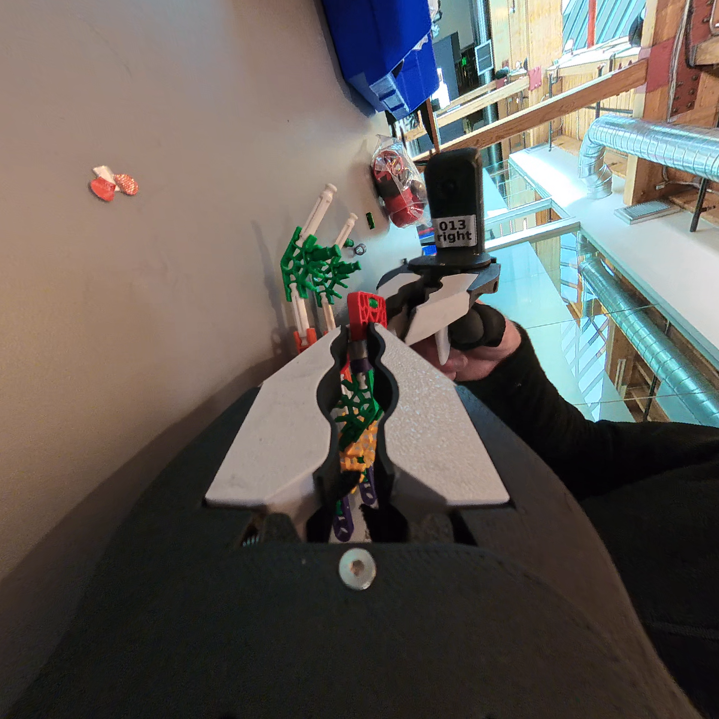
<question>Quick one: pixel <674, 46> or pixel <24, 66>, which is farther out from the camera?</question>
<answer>pixel <674, 46></answer>
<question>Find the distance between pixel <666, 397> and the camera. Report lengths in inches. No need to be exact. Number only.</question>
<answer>110</answer>
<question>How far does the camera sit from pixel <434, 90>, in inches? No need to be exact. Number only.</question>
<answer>19</answer>
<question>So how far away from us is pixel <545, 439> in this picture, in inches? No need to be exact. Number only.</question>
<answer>15</answer>
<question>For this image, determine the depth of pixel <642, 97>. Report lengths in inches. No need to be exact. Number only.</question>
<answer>116</answer>
